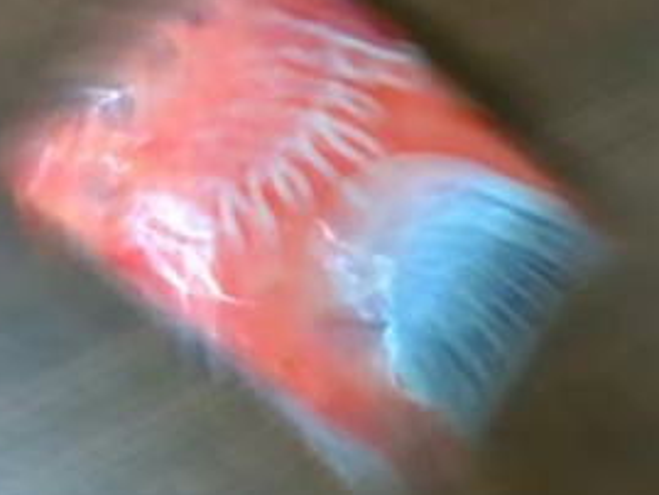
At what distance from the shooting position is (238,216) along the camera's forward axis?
0.109 m

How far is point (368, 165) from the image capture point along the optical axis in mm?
110

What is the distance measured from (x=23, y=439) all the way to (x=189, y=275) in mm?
59

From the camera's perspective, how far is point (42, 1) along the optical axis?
0.155 metres

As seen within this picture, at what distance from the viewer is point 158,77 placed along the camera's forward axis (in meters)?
0.111

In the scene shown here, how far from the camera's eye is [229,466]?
14.6cm

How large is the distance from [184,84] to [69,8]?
0.178 ft

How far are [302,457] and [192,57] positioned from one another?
72mm

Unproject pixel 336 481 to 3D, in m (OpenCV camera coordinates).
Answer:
(0.001, 0.042, 0.144)

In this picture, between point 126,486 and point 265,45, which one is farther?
point 126,486

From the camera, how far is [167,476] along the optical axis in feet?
0.479

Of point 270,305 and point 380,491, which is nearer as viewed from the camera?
point 270,305

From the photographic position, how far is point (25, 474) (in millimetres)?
148

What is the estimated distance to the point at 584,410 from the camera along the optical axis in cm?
14.2

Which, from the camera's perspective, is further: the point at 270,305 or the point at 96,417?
the point at 96,417

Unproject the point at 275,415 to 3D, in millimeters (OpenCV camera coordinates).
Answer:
(-9, 30, 146)

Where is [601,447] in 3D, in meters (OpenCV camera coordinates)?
(0.051, 0.038, 0.142)

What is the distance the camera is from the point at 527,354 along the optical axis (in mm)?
144

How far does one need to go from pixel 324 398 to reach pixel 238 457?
3.9 centimetres

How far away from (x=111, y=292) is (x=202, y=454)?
0.032 metres

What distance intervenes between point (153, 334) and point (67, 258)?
19 mm
